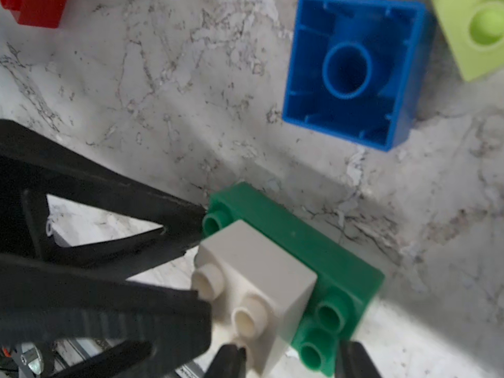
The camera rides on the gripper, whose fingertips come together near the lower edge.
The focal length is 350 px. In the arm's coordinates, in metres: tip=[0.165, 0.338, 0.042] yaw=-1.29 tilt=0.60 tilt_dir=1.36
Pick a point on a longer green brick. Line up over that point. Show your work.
Longer green brick: at (326, 247)
Going straight down, the gripper lands at: (284, 366)
Error right in the picture ~ -0.001 m
Error up in the picture ~ 0.023 m
Picture right, in the arm's axes = (cos(yaw), sin(yaw)) = (cos(-1.29), sin(-1.29)) = (0.277, -0.961)
Picture up, in the arm's axes = (-sin(yaw), cos(yaw)) = (0.961, 0.277)
Move = error right * picture right + error up * picture up = -0.001 * (0.277, -0.961) + 0.023 * (0.961, 0.277) = (0.022, 0.007) m
Goal = tip + move = (0.165, 0.338) + (0.022, 0.007) = (0.187, 0.345) m
Distance to move = sqrt(0.022**2 + 0.007**2) = 0.023 m
Already lined up (within 0.02 m)? 0.023 >= 0.02, so no
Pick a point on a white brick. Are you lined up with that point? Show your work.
White brick: at (256, 273)
Going straight down, the gripper lands at: (284, 366)
Error right in the picture ~ -0.009 m
Error up in the picture ~ 0.023 m
Picture right, in the arm's axes = (cos(yaw), sin(yaw)) = (cos(-1.29), sin(-1.29)) = (0.277, -0.961)
Picture up, in the arm's axes = (-sin(yaw), cos(yaw)) = (0.961, 0.277)
Move = error right * picture right + error up * picture up = -0.009 * (0.277, -0.961) + 0.023 * (0.961, 0.277) = (0.020, 0.015) m
Goal = tip + move = (0.165, 0.338) + (0.020, 0.015) = (0.185, 0.353) m
Distance to move = sqrt(0.020**2 + 0.015**2) = 0.025 m
Lined up (within 0.02 m)? 0.025 >= 0.02, so no
